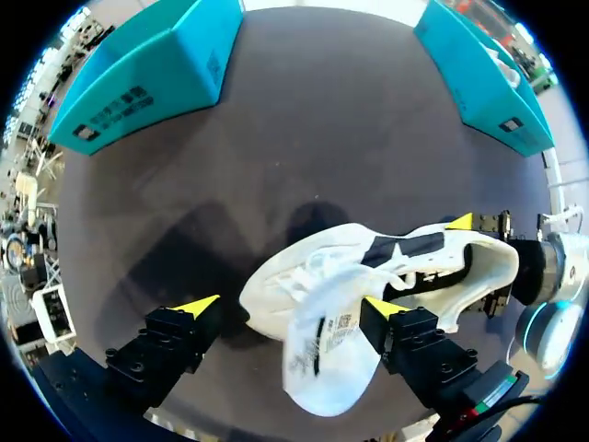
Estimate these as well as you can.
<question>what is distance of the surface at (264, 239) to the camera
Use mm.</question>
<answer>214 mm.</answer>
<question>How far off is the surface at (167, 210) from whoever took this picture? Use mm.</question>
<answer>219 mm.</answer>
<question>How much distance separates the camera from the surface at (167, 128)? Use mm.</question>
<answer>221 mm.</answer>
